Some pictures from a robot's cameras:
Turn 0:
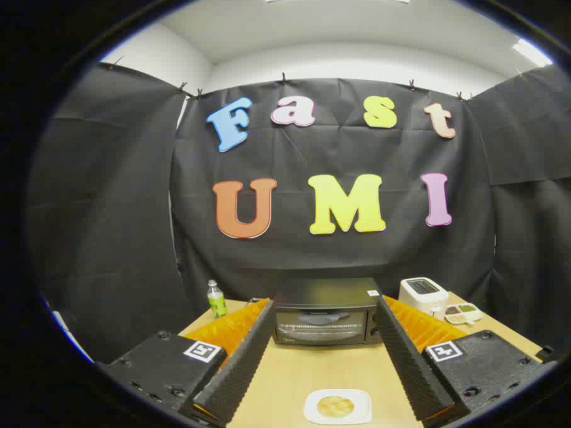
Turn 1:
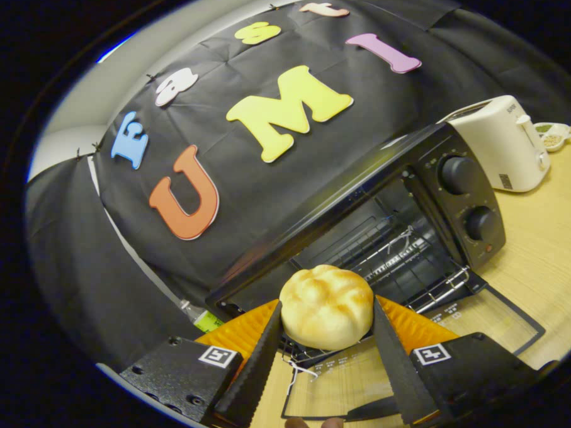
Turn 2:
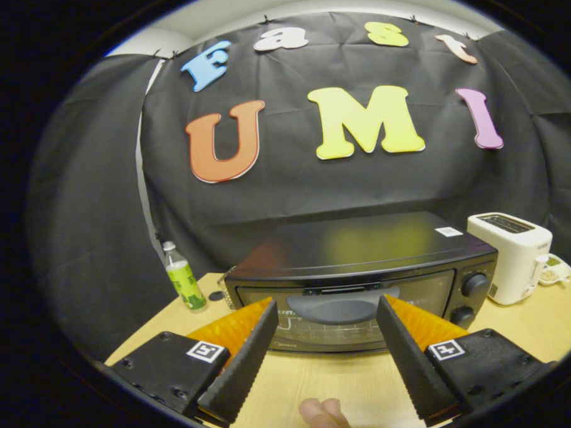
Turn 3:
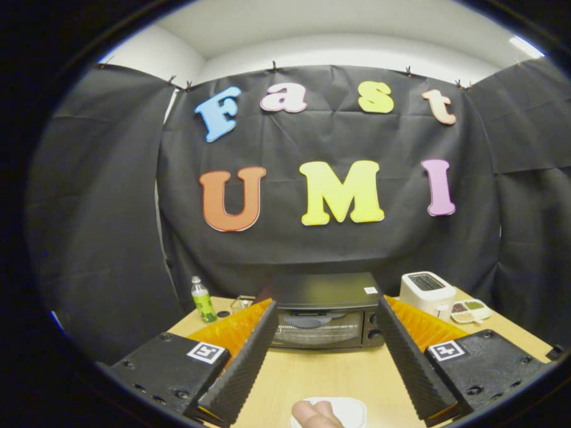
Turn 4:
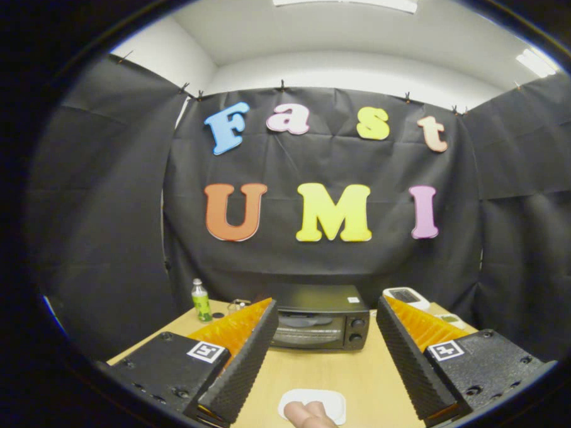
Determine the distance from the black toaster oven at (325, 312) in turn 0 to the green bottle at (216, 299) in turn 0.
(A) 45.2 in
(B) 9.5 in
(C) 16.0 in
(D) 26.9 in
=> (C) 16.0 in
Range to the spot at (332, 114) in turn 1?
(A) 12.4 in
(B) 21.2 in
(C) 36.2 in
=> (B) 21.2 in
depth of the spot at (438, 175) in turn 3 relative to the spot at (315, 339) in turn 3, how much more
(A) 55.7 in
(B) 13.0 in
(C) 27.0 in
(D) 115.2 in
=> (B) 13.0 in
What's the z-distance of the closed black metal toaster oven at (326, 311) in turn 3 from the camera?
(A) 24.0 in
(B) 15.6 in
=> (B) 15.6 in
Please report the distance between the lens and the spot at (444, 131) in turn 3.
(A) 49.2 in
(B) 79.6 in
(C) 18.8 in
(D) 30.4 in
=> (D) 30.4 in
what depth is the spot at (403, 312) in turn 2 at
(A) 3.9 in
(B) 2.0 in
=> (A) 3.9 in
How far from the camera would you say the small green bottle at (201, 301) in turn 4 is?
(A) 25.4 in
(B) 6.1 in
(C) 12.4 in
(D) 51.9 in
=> (A) 25.4 in
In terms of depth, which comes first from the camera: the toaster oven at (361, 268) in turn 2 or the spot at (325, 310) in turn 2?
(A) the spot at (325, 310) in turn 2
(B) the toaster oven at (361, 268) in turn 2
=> (A) the spot at (325, 310) in turn 2
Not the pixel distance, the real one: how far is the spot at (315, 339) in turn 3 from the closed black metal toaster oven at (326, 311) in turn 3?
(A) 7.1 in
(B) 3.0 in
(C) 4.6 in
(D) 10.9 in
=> (C) 4.6 in
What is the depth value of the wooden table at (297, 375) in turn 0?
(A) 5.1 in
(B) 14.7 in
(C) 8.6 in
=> (B) 14.7 in
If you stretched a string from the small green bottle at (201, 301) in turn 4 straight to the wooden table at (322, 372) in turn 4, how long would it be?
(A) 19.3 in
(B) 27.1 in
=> (A) 19.3 in
